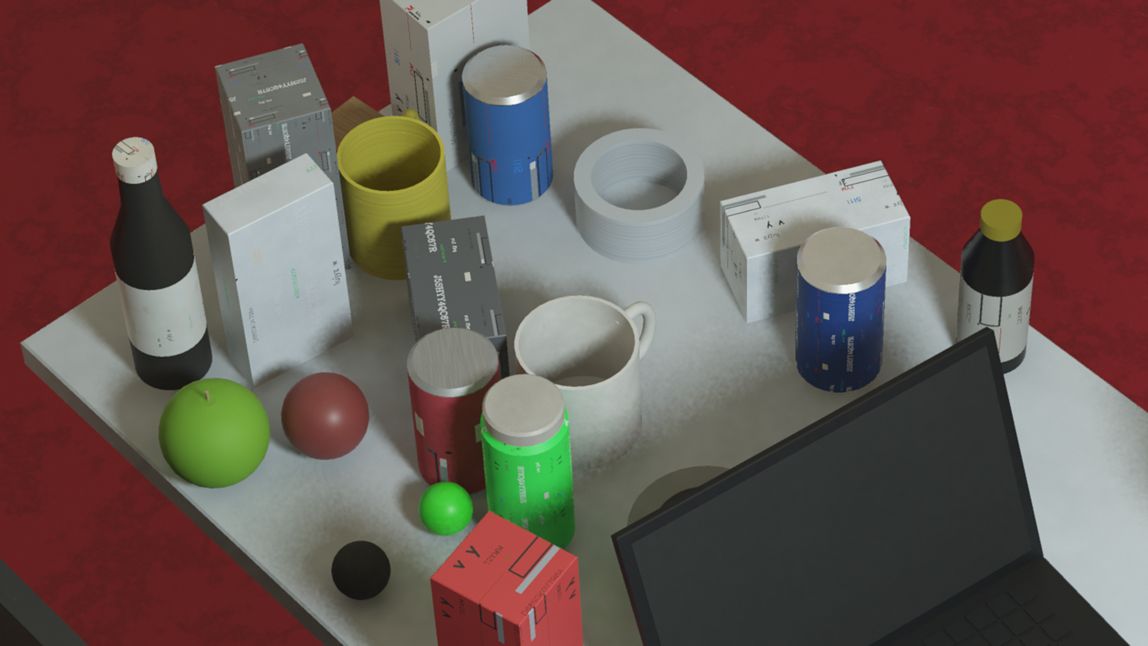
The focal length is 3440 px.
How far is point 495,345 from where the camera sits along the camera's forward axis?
8.362 ft

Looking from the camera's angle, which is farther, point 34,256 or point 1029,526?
point 34,256

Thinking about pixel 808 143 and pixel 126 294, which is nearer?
pixel 126 294

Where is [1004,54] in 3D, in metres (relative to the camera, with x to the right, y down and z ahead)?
(0.507, -0.317, 4.056)

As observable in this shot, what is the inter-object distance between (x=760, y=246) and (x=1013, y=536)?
308mm

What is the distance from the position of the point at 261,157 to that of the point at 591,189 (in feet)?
0.885

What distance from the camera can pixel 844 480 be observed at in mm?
2361

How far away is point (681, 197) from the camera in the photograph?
8.779 feet

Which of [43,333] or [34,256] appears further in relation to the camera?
[34,256]

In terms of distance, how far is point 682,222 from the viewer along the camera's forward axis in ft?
8.787

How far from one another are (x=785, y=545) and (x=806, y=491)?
0.040 metres

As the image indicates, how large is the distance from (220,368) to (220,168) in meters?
1.364

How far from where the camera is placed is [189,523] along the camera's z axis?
11.943ft

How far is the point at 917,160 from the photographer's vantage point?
394.8 cm

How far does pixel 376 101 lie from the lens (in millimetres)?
4045

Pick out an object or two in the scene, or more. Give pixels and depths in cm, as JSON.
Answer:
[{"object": "ball", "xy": [445, 508], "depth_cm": 249.8}, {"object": "can", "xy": [840, 309], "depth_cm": 252.4}]

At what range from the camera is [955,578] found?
2443mm

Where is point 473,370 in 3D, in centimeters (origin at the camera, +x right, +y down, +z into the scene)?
(-7.2, 3.4, 247.1)
